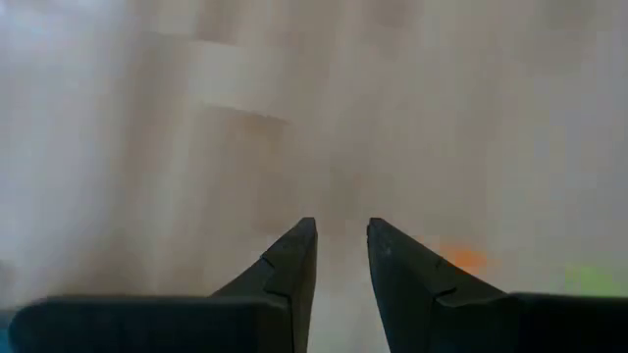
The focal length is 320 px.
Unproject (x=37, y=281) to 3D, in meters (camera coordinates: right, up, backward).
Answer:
(-0.202, -0.074, -0.228)

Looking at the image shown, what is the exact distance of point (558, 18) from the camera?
0.18 metres

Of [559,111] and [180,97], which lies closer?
[559,111]

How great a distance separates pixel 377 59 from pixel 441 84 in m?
0.04

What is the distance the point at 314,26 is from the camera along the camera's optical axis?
0.20 meters

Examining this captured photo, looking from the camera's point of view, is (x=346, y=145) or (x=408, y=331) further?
(x=346, y=145)

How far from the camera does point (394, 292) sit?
0.08 metres

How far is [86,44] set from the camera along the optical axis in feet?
0.73

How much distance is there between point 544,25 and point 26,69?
348 millimetres

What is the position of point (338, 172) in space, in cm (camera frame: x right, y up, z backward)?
(1.4, 0.5, -20.0)

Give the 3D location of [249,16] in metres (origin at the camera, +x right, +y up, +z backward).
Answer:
(-0.044, 0.107, -0.207)

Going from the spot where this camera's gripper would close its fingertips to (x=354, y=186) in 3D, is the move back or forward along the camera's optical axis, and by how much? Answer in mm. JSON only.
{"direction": "forward", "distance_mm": 89}

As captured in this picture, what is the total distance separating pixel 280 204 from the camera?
20.5cm

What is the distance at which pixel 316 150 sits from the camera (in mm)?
202

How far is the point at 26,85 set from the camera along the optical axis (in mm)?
229

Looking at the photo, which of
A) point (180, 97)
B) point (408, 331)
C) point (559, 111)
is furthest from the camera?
point (180, 97)

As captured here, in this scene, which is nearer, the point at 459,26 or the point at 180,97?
the point at 459,26

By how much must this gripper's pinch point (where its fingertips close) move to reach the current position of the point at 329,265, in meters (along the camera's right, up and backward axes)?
(-0.002, -0.035, -0.092)

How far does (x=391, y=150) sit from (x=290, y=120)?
0.216ft

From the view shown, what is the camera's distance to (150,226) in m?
0.22

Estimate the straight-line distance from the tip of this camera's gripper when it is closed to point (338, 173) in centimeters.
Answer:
9.4

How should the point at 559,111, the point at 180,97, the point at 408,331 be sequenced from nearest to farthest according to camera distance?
1. the point at 408,331
2. the point at 559,111
3. the point at 180,97

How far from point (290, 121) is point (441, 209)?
10.8cm

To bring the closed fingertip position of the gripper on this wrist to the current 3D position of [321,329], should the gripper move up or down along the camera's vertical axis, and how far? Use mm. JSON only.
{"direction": "down", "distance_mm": 77}

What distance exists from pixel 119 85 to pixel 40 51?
0.07 metres

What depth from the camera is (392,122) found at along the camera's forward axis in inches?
7.71

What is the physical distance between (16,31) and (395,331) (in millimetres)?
317
